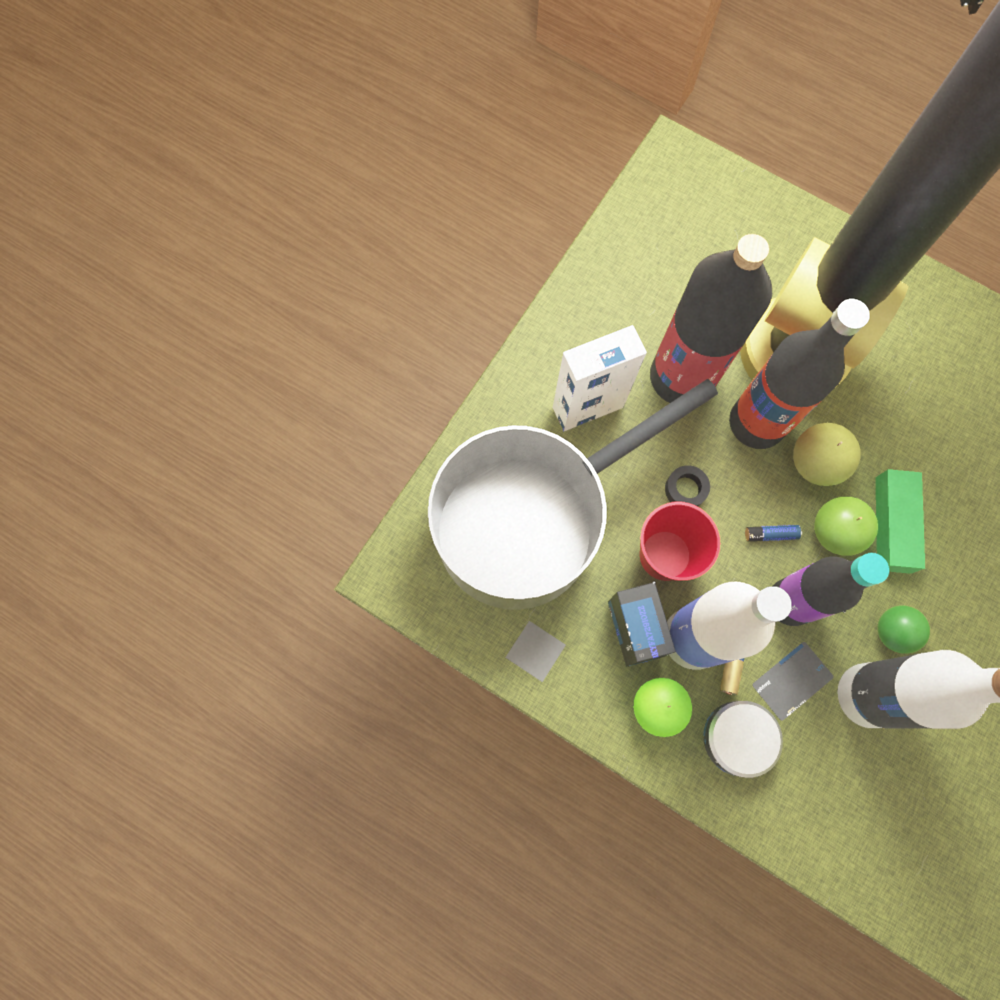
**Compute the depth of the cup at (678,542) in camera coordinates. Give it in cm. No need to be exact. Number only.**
107

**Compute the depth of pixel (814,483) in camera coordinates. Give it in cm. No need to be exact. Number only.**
106

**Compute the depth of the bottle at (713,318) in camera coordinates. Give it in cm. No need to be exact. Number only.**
89

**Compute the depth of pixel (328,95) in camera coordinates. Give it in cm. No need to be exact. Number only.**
198

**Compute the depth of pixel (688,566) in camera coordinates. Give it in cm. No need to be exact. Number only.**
105

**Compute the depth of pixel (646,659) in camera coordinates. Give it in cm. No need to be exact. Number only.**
95

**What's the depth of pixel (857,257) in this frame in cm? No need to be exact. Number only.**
88

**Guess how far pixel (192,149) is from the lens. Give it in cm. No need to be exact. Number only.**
193

